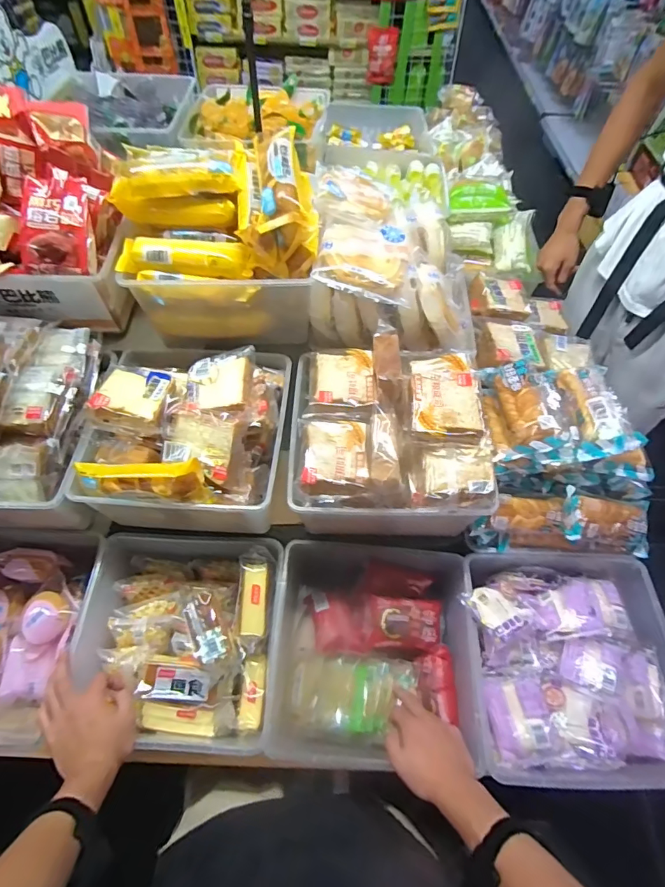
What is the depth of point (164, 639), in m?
0.650
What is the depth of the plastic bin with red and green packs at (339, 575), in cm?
71.8
